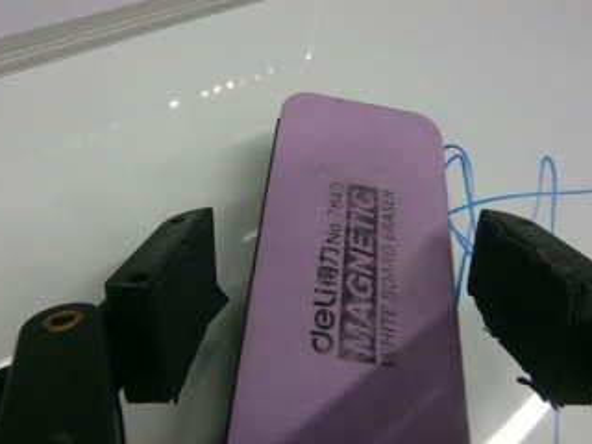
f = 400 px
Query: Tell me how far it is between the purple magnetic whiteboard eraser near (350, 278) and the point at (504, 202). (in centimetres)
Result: About 9.5 centimetres
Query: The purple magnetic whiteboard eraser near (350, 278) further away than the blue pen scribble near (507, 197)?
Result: Nope
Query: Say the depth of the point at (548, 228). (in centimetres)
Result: About 14.8 centimetres
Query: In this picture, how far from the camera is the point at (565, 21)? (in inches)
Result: About 8.6 inches
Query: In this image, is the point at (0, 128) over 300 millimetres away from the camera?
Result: Nope
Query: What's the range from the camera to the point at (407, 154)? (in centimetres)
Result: About 10.4 centimetres
